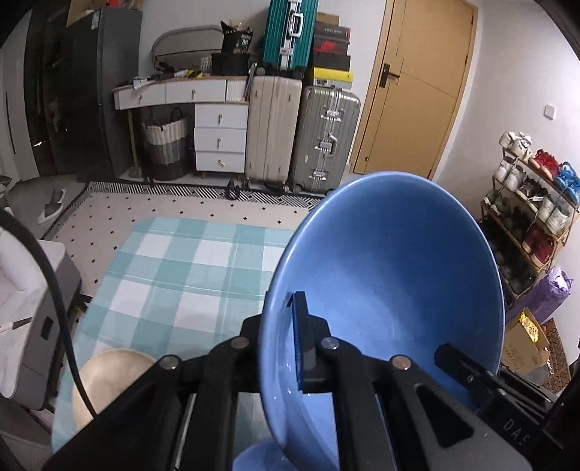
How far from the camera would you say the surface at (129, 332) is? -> 313 millimeters.
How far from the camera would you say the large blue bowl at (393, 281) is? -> 174 millimeters.
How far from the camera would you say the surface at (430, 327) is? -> 155 millimeters.
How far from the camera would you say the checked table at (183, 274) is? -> 434 millimeters.
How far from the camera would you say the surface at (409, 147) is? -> 1840 millimeters.
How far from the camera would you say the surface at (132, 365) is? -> 257 millimeters.
